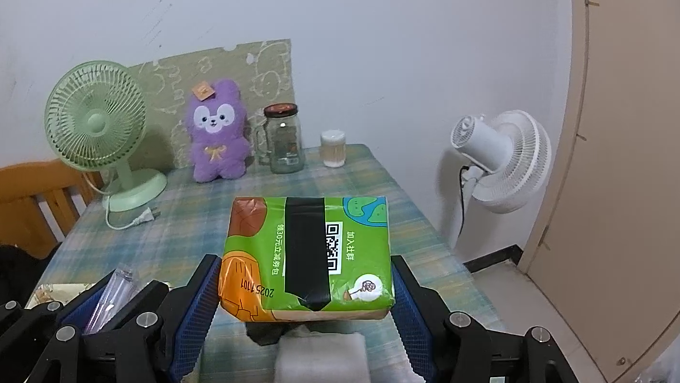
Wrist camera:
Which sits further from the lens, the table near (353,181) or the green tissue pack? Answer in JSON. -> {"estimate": "table"}
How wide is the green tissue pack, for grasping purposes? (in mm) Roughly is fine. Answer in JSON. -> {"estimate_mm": 68}
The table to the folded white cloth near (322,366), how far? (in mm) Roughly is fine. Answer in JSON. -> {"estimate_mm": 404}
